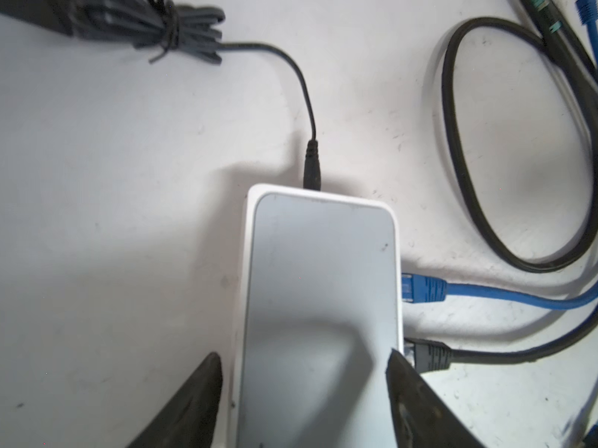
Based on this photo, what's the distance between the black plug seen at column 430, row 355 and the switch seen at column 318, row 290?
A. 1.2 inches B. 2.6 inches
B.
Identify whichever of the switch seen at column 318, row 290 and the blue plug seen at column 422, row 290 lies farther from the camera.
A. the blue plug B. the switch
A.
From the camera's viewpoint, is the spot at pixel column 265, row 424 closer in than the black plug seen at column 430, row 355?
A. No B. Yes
B.
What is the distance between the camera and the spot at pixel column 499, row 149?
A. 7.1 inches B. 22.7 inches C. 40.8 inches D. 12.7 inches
A.
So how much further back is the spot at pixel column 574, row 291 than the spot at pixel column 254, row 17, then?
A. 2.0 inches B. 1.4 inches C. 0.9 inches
A.
